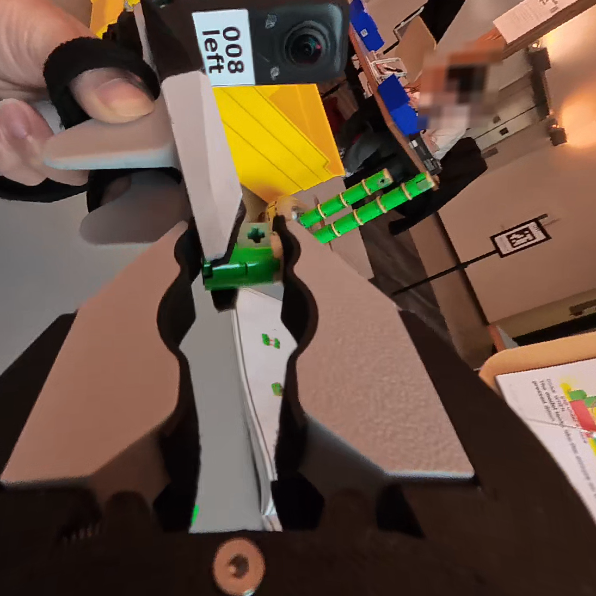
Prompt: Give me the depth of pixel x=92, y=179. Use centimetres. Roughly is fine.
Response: 17 cm

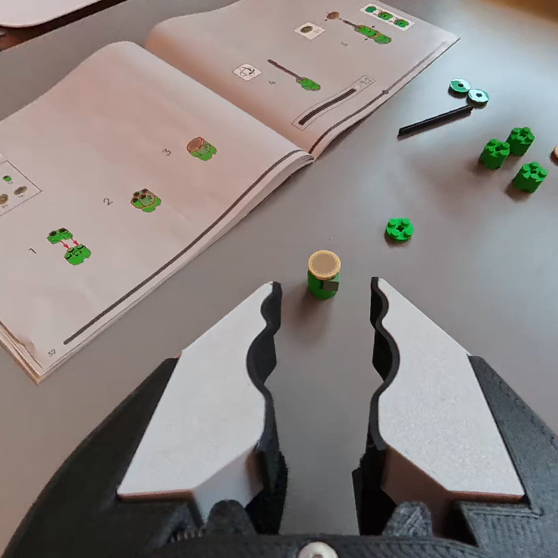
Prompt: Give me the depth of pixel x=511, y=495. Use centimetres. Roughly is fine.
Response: 5 cm

